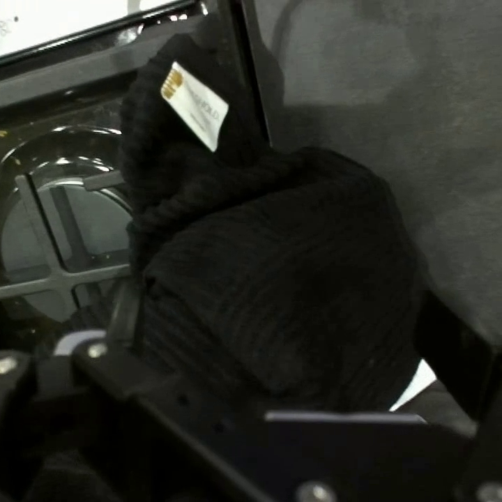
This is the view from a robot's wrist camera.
From where this photo was taken, how far away is the black ribbed knit cloth at pixel (275,259)? Answer: roughly 9.1 in
Okay, and how long is the white tag at pixel (201,107)? Answer: roughly 1.5 in
depth from camera for the white tag at pixel (201,107) Answer: roughly 10.2 in
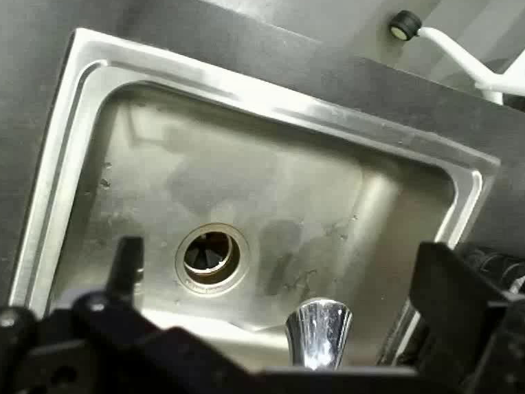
From where this photo was taken, how far away is the round drain at pixel (211,267)? Answer: roughly 31.0 in
